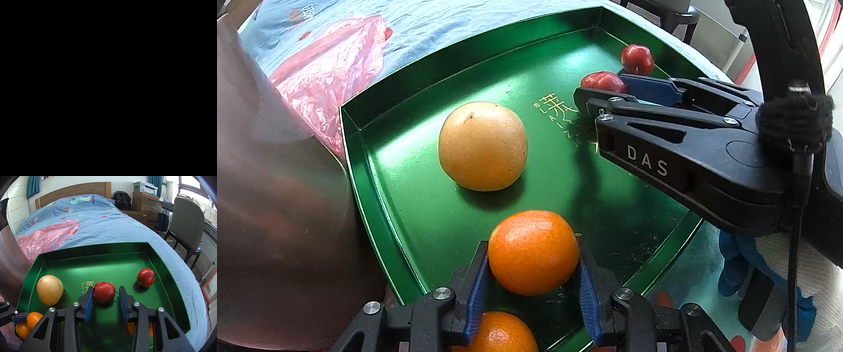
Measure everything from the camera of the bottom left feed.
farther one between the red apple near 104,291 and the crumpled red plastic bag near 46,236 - the crumpled red plastic bag
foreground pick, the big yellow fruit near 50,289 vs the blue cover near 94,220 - the big yellow fruit
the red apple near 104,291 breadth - 3 centimetres
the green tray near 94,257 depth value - 20 centimetres
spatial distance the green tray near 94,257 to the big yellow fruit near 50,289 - 12 centimetres
